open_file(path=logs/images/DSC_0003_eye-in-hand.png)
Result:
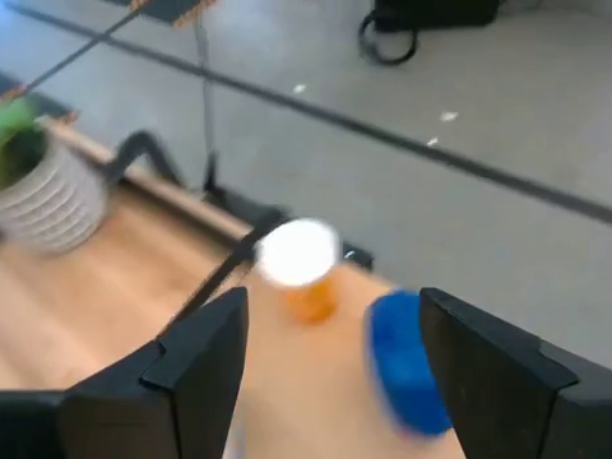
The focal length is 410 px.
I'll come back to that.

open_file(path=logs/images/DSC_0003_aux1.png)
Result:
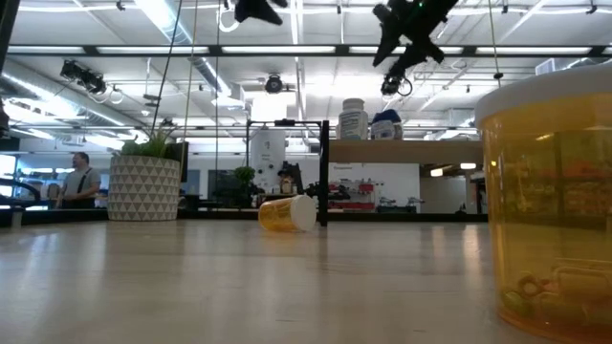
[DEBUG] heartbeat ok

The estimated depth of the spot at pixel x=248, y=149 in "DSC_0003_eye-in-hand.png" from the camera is 188 centimeters.
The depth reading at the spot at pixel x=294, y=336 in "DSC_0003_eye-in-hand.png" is 29 centimeters.
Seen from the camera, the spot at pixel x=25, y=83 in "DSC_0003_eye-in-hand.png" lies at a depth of 252 centimeters.
